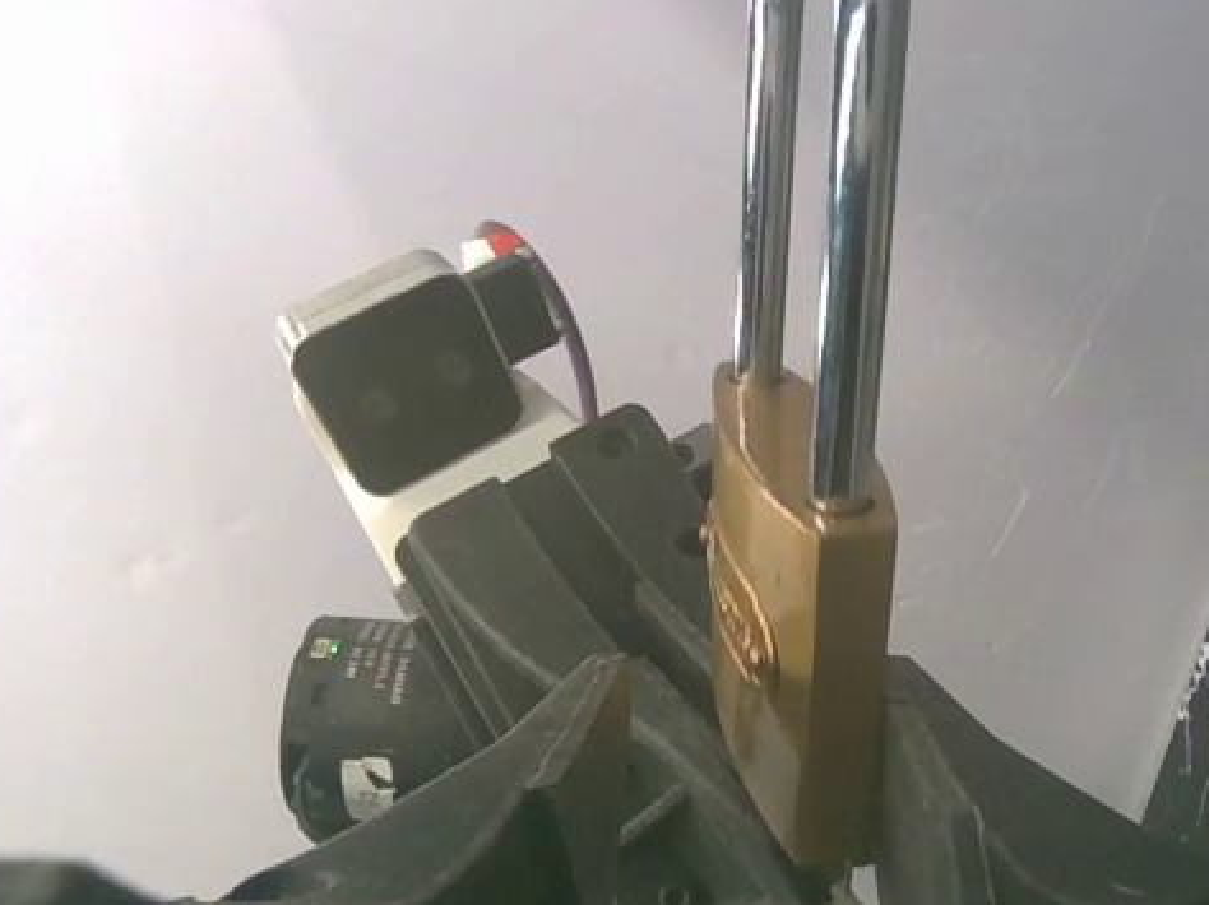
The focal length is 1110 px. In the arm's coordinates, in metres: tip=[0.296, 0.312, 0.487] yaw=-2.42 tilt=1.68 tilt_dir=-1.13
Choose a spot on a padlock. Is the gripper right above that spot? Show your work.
Padlock: pixel (802, 508)
Going straight down, the gripper lands at: (727, 668)
Error right in the picture ≈ 0.036 m
Error up in the picture ≈ -0.015 m, ignoring height (the point only appears above the landing spot because of the viewpoint)
Picture right, in the arm's axes = (cos(yaw), sin(yaw)) = (cos(-2.42), sin(-2.42)) = (-0.751, -0.661)
Picture up, in the arm's axes = (-sin(yaw), cos(yaw)) = (0.661, -0.751)
Move = error right × picture right + error up × picture up = 0.036 × (-0.751, -0.661) + (-0.015) × (0.661, -0.751) = (-0.037, -0.013) m
Goal = tip + move = (0.296, 0.312) + (-0.037, -0.013) = (0.259, 0.299) m
Length of the move = √((-0.037)² + (-0.013)²) = 0.039 m
Lined up (within 0.02 m)? 0.039 ≥ 0.02, so no
